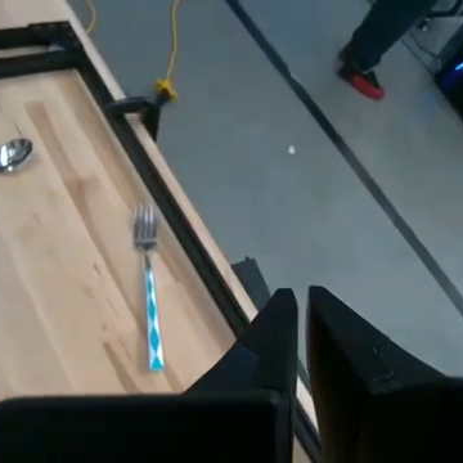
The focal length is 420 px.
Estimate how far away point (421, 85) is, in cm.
256.0
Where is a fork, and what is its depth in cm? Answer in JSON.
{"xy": [144, 232], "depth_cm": 53.9}
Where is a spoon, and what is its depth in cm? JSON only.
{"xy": [8, 156], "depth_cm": 51.3}
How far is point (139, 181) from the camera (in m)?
0.58
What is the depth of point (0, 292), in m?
0.45
